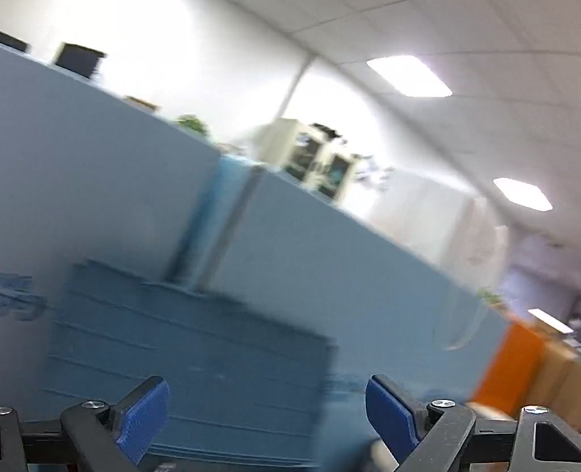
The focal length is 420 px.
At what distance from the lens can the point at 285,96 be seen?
4067mm

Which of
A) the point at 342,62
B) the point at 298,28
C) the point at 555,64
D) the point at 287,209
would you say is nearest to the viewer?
the point at 287,209

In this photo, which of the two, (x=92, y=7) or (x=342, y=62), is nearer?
(x=92, y=7)

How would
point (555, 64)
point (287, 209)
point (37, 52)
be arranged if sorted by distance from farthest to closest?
1. point (37, 52)
2. point (555, 64)
3. point (287, 209)

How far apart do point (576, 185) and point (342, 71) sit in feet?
8.771

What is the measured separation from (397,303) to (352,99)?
4308mm

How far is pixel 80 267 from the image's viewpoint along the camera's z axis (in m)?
0.214

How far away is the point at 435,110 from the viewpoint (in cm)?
402.8

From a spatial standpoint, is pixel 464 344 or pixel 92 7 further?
pixel 92 7

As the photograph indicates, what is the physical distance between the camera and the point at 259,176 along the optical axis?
266 millimetres

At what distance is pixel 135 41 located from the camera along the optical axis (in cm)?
331.6

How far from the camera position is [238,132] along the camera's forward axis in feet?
12.863

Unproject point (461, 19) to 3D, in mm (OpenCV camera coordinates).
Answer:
(1106, -1423, 2326)

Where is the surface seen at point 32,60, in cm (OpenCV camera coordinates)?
(-14.0, -10.2, 18.9)

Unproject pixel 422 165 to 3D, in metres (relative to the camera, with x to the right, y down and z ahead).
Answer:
(1.598, -0.877, 4.939)

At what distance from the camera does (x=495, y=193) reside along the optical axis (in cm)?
522.5

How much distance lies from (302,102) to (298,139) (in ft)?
1.810

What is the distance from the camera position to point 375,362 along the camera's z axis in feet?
1.248

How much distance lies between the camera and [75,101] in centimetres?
21.1

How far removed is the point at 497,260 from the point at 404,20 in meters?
2.779

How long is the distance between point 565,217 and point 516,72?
111.13 inches

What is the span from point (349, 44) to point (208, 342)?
150.61 inches

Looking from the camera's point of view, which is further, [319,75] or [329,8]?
[319,75]
